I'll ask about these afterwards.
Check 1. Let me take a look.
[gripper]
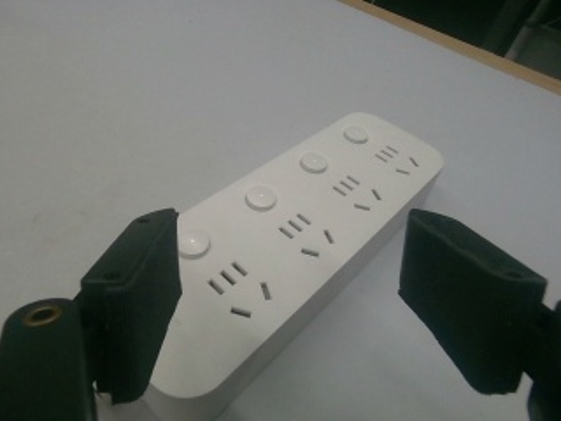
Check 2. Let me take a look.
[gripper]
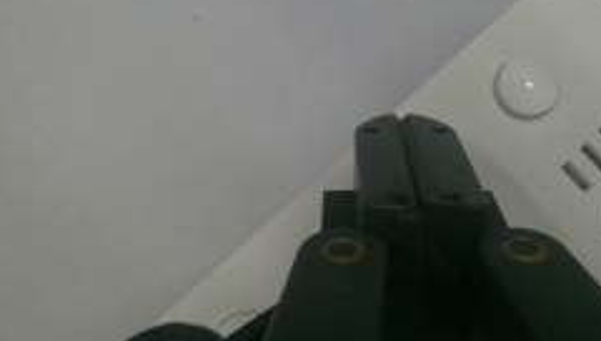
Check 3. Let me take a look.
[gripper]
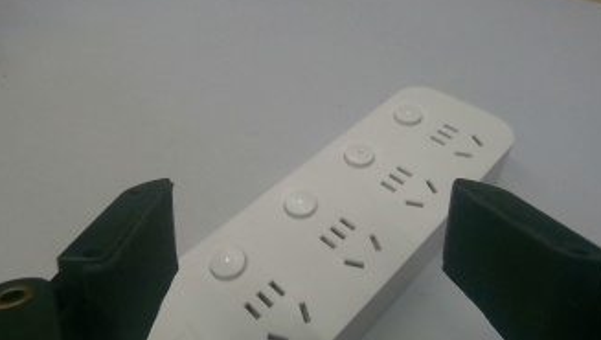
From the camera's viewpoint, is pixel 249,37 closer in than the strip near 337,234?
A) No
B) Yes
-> A
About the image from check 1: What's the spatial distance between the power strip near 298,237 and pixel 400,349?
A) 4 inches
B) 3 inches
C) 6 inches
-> B
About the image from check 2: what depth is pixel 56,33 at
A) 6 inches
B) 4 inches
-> A
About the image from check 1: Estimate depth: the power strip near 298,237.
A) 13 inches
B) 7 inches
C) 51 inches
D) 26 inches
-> B
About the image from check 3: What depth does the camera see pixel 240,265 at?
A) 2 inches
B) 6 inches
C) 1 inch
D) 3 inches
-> B
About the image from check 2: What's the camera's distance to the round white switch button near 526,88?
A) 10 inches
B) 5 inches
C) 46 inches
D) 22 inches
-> B
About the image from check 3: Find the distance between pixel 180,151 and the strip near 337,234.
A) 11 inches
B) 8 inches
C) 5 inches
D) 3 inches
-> C
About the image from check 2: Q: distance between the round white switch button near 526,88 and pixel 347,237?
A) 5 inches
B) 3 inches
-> B
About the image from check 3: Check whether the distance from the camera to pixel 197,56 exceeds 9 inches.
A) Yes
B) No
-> A
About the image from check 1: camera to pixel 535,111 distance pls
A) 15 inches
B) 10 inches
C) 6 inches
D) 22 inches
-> A
